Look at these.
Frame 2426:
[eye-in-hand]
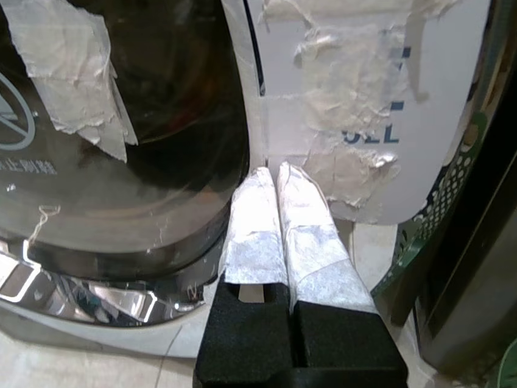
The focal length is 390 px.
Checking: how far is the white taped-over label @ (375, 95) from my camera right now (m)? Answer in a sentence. The depth is 0.181 m.
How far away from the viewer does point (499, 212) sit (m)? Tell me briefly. 0.325 m, roughly.
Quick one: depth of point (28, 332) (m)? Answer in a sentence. I'd say 0.630 m.
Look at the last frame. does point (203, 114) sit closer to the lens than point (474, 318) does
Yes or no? Yes.
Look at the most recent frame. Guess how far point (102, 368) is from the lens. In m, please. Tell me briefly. 0.634 m from the camera.
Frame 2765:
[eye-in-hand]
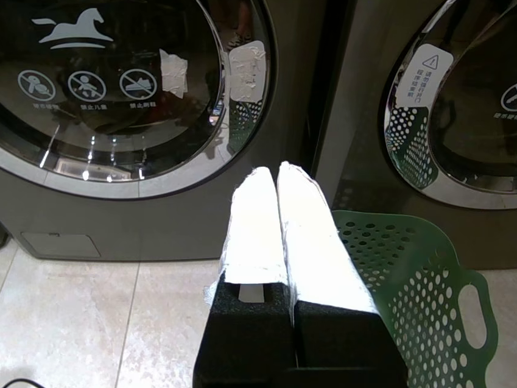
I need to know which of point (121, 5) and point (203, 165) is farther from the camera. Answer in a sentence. Point (203, 165) is more distant.
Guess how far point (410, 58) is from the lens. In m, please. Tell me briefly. About 0.520 m from the camera.
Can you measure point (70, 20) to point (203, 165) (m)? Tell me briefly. About 0.312 m, straight-line.
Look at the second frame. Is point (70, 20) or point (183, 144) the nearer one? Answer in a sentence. That's point (70, 20).
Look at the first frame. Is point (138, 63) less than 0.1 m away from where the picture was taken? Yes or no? No.
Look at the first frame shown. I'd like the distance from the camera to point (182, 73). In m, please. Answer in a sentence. It's roughly 0.223 m from the lens.
